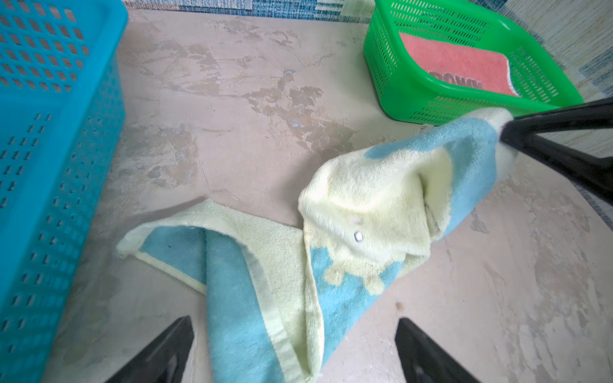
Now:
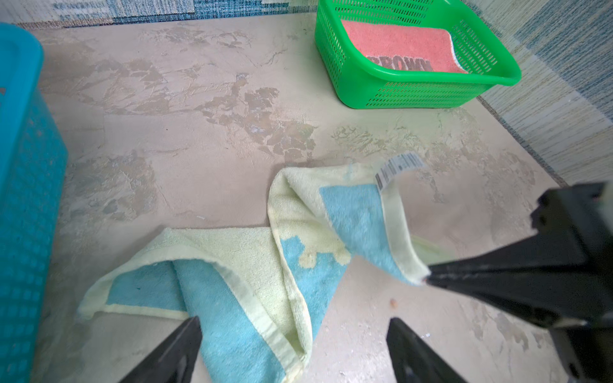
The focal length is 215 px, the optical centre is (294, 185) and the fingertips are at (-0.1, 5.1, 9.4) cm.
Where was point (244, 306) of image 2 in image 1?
[260, 300]
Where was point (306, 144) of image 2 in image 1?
[344, 146]
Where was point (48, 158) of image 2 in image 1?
[110, 118]
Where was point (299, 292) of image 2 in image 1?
[319, 306]
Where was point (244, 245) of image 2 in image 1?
[274, 240]
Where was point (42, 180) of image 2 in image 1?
[102, 136]
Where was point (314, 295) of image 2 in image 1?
[333, 316]
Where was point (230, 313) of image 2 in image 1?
[245, 303]
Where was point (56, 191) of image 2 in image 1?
[111, 149]
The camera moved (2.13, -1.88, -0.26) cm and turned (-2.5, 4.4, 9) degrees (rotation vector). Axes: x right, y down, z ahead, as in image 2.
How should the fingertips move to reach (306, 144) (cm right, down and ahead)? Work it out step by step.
Match in image 1: (344, 146)
Lens distortion: small
Corrected for the turn = (344, 146) rotated by (2.5, -4.4, -9) degrees = (320, 131)
Shift in x = 320 − 306 = 14 px
Pixels from centre = 320 − 294 = 26 px
Depth = (focal length × move right − pixels from centre × move ahead) / shift = (215 × 2.13 − 26 × (-0.26)) / 14 = (457.95 − (-6.76)) / 14 = 464.71 / 14 = 33.2 cm
Right of the camera ≈ 1.8 cm
Down from the camera ≈ -5.9 cm
From the fingertips = (right, down, depth) − fingertips = (1.8, -5.9, 33.2) − (-0.1, 5.1, 9.4) = (1.9, -11.0, 23.8) cm
Between the fingers? no
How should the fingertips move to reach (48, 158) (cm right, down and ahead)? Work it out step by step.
Match in image 1: (110, 118)
Lens distortion: small, but non-square pixels can throw off triangulation
Estimated depth ≈ 19.1 cm
Right of the camera ≈ -22.0 cm
Down from the camera ≈ -2.2 cm
From the fingertips = (right, down, depth) − fingertips = (-22.0, -2.2, 19.1) − (-0.1, 5.1, 9.4) = (-21.9, -7.3, 9.7) cm
Between the fingers? no
